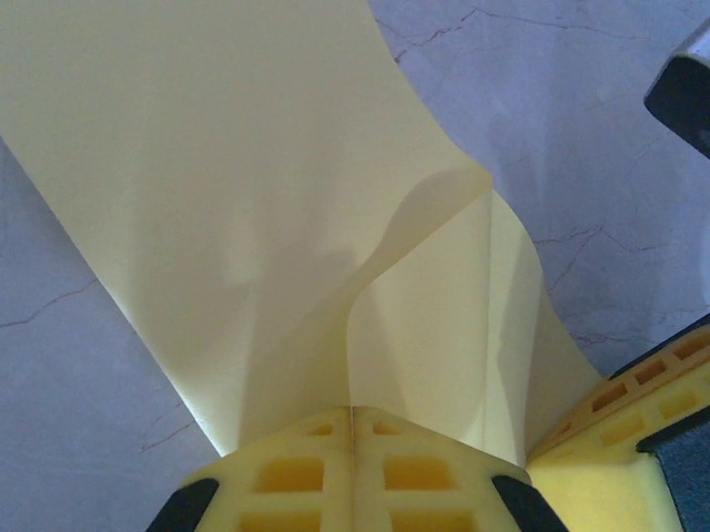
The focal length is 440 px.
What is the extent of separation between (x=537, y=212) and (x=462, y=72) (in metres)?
0.051

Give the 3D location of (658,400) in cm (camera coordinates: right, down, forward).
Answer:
(6.7, 2.9, 9.4)

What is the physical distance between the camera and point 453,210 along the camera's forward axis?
0.398 feet

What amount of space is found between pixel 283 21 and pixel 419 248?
6.9 centimetres

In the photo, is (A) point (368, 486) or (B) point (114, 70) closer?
(A) point (368, 486)

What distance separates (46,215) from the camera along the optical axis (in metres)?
0.083

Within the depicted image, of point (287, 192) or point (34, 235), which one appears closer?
point (34, 235)

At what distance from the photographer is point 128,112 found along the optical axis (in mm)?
91

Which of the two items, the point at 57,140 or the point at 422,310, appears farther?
the point at 422,310

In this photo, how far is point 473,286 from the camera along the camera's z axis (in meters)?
0.117

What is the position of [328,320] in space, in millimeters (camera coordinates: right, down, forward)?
(-5, 12, 100)

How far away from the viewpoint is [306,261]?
100 millimetres

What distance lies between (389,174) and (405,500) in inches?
3.14

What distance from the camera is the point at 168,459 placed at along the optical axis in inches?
3.22

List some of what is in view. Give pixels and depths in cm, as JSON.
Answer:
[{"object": "paper", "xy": [276, 211], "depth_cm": 10.0}]

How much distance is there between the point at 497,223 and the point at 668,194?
0.095 meters

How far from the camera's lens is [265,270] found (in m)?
0.096

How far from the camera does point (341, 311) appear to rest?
0.101 m
